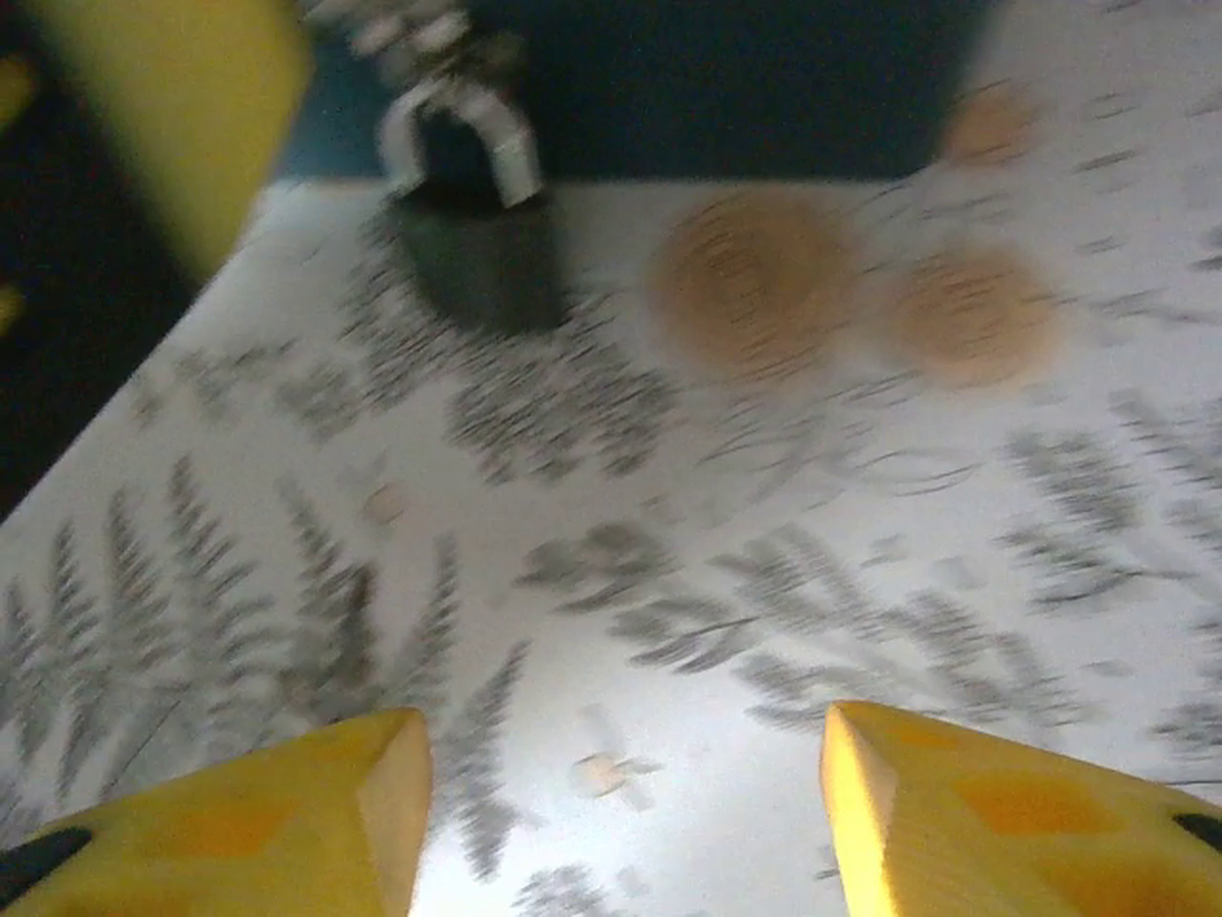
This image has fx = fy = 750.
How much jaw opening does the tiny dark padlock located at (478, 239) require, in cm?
Maybe 3.0 centimetres.

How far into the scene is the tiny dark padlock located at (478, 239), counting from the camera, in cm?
Looks like 13.7 centimetres.

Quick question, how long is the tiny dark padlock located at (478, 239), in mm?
49 millimetres.

